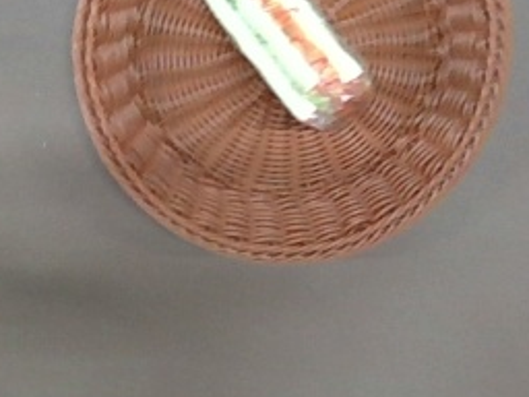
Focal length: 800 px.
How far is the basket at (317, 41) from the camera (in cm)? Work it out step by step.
True size ≈ 29.2 cm
Edges: (73, 41), (509, 41)
Apparent size = 509 - 73 = 436 px
Distance from the camera = focal length × true size / apparent size = 800 × 29.2 / 436 = 53.6 cm
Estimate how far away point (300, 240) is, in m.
0.591
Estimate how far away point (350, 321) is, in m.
0.661
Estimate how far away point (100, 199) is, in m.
0.629
